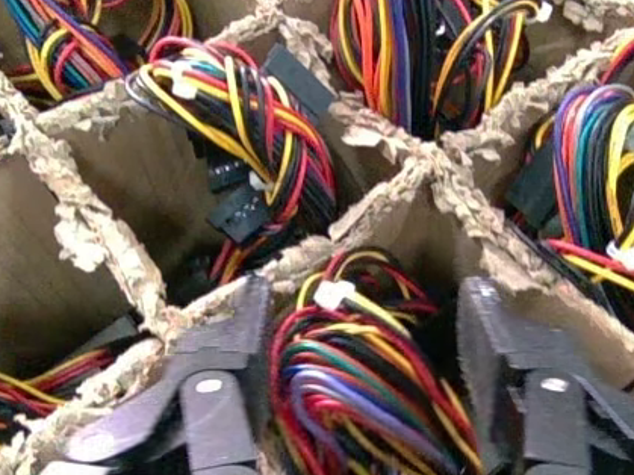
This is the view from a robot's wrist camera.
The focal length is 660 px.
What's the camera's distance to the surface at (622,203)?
The surface at (622,203) sits about 179 millimetres away.
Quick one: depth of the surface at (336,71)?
About 238 millimetres.
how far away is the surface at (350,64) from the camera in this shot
I'd estimate 234 millimetres.
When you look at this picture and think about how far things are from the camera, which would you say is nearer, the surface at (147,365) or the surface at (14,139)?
The surface at (147,365) is nearer the lens.
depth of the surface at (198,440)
About 89 millimetres from the camera.
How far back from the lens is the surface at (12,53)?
Somewhere near 244 millimetres.
